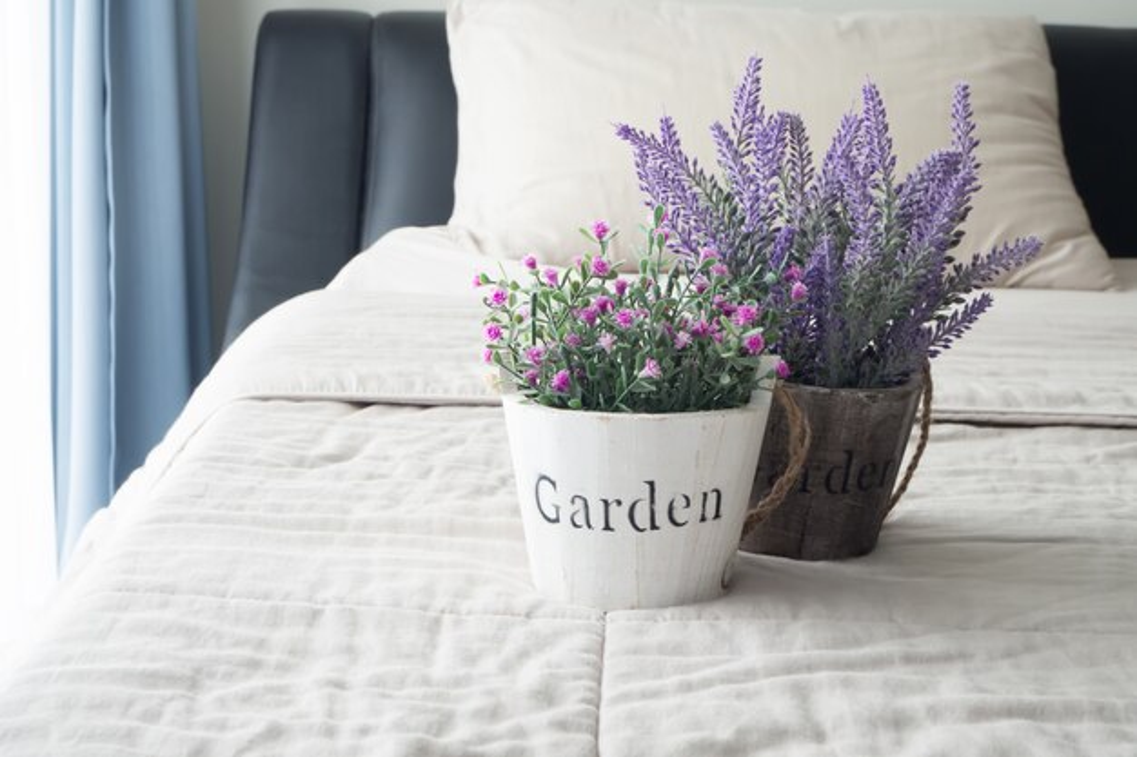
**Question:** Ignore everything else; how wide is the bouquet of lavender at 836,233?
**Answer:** I'd say 0.201 m.

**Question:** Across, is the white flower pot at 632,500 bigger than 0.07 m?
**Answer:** yes

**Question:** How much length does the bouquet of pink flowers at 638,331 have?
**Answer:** close to 0.151 m

